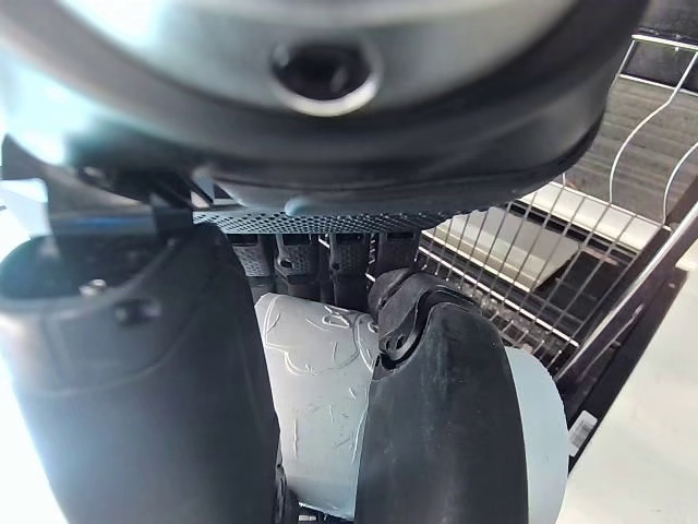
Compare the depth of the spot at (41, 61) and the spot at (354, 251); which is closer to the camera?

The spot at (41, 61).

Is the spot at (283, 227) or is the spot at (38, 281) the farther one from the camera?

The spot at (283, 227).

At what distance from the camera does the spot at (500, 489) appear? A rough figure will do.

63 mm.

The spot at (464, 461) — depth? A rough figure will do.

67 mm.

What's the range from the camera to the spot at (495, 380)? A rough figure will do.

77 mm.

